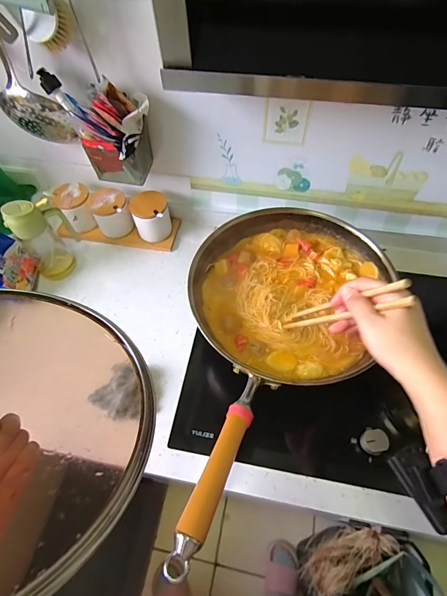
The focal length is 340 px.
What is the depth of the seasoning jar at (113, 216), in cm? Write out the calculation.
Edges: (103, 188), (120, 238)
Real size: about 12.1 cm
Apparent size = sqrt((120 - 103)^2 + (238 - 188)^2) = 53 px
Distance from the camera = focal length * real size / apparent size = 340 * 12.1 / 53 = 77.6 cm
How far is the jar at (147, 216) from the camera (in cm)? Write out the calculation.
Edges: (150, 190), (150, 243)
Real size: about 12.0 cm
Apparent size = 243 - 190 = 53 px
Distance from the camera = focal length * real size / apparent size = 340 * 12.0 / 53 = 77.0 cm
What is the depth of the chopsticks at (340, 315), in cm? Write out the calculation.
Edges: (282, 326), (412, 297)
Real size: about 16.9 cm
Apparent size = sqrt((412 - 282)^2 + (326 - 297)^2) = 133 px
Distance from the camera = focal length * real size / apparent size = 340 * 16.9 / 133 = 43.2 cm
